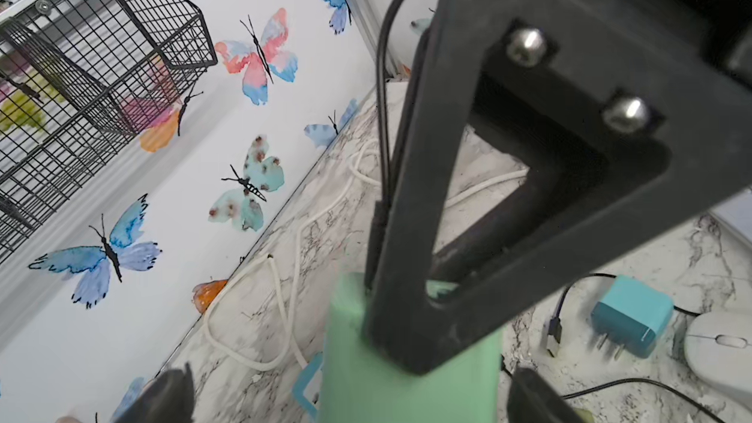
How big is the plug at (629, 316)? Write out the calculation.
Real size ≈ 5.0 cm
Opposite edges: (614, 343), (648, 286)
Size in pixels = √((648 − 614)² + (343 − 286)²) = 66 px
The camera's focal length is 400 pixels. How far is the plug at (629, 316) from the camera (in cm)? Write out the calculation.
Depth = focal length × real size / size in pixels = 400 × 5.0 / 66 = 30.3 cm
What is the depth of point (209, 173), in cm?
60.1
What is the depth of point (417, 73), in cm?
9.2
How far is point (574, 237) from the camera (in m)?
0.072
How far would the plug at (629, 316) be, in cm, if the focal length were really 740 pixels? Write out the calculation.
Depth = focal length × real size / size in pixels = 740 × 5.0 / 66 = 56.1 cm
